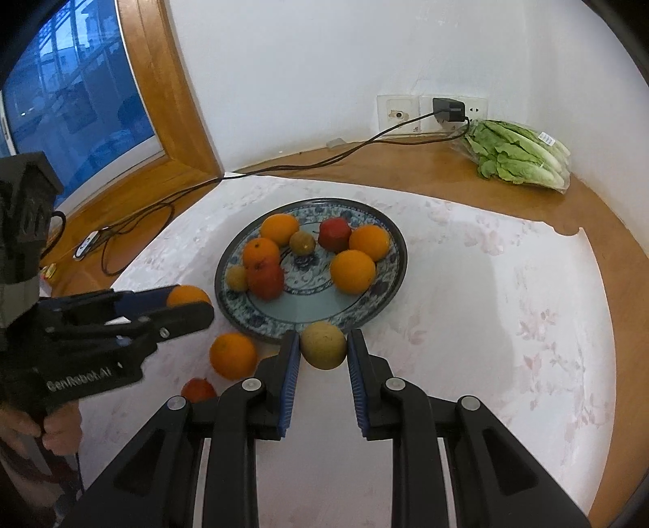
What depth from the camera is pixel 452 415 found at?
64 millimetres

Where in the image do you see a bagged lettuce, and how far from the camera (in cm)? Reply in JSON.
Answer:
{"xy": [518, 154], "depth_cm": 27.0}

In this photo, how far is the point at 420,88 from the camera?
14.53 inches

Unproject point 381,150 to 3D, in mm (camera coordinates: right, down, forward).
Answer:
(102, -219, 404)

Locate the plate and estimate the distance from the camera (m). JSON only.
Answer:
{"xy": [308, 314], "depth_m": 0.196}

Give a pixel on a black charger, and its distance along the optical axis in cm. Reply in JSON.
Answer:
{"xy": [448, 109], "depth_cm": 33.7}

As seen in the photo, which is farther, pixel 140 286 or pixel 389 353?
pixel 140 286

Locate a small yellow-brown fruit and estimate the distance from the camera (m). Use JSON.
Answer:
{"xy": [323, 345], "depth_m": 0.113}

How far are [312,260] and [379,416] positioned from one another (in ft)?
0.587

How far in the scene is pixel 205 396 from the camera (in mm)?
140

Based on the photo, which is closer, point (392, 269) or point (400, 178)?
point (392, 269)

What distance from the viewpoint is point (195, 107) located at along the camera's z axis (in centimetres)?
34.4

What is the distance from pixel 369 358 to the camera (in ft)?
0.313

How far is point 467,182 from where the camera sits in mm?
306

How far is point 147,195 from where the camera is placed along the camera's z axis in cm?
43.8

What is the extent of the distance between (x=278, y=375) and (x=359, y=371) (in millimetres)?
30

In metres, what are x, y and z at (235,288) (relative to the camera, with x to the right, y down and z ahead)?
(-0.078, 0.014, 0.209)

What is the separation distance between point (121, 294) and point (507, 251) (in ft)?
1.118

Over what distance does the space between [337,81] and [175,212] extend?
38.6 cm

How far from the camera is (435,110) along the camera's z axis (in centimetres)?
39.0

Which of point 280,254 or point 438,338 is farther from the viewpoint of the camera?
point 280,254

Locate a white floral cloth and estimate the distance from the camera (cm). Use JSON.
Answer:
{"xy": [506, 305], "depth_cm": 16.9}
